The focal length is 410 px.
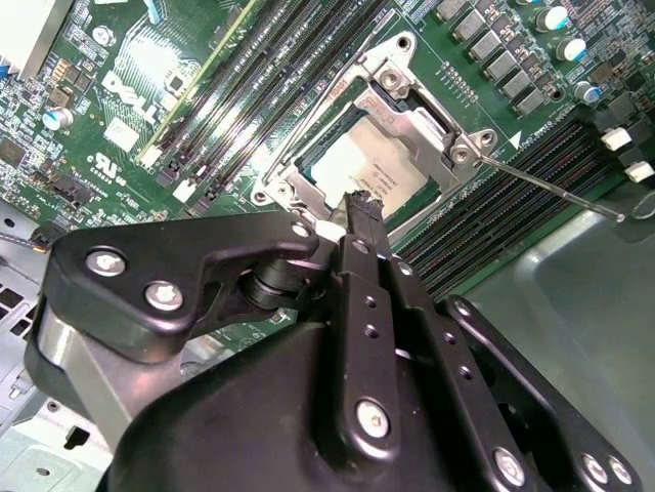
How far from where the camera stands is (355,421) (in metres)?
0.062

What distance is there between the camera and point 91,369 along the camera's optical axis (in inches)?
2.58

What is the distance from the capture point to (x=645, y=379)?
0.455 feet

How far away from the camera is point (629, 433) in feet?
0.431

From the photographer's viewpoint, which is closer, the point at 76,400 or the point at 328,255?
the point at 76,400

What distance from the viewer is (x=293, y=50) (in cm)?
16.4

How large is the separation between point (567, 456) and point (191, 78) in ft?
0.593

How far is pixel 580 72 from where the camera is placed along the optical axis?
16.6 centimetres

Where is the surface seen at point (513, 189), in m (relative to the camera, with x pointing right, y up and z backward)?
(0.088, 0.026, -0.190)

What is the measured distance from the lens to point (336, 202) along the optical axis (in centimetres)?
19.3

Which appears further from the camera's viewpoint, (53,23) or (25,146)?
(25,146)

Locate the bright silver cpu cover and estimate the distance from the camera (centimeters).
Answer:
(420, 123), 16.3 centimeters

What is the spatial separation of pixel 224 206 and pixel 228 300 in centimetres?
10.4

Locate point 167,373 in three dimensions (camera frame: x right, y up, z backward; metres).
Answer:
(-0.027, -0.022, -0.069)

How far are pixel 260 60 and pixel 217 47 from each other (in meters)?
0.019

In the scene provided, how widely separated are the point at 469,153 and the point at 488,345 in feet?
0.331

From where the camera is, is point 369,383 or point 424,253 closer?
point 369,383

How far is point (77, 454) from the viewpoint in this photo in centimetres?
17.6
